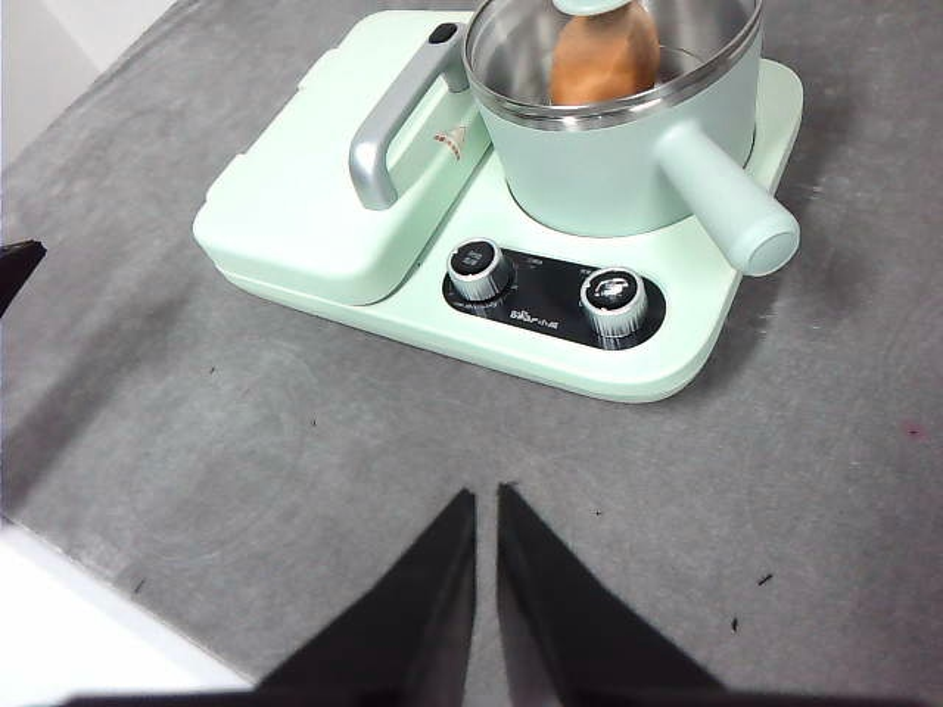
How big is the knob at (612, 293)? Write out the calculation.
Actual size ≈ 3.7 cm
Edge pixels: (607, 268), (622, 335)
Size in the image = √((622 - 607)² + (335 - 268)²) = 69 px
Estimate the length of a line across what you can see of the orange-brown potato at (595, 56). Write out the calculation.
Actual size ≈ 5.8 cm
Edge pixels: (553, 66), (658, 42)
Size in the image = √((658 - 553)² + (66 - 42)²) = 108 px
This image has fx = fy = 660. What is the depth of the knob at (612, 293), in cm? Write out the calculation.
Depth = focal length · actual size / size in the image = 660 · 3.7 / 69 = 35.4 cm
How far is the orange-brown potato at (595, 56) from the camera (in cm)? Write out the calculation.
Depth = focal length · actual size / size in the image = 660 · 5.8 / 108 = 35.4 cm
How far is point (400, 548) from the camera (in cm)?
38.0
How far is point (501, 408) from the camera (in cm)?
41.1
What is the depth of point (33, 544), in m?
0.458
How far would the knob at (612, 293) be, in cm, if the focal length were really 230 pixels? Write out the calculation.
Depth = focal length · actual size / size in the image = 230 · 3.7 / 69 = 12.3 cm
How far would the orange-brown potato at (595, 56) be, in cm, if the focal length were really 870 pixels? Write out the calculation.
Depth = focal length · actual size / size in the image = 870 · 5.8 / 108 = 46.7 cm
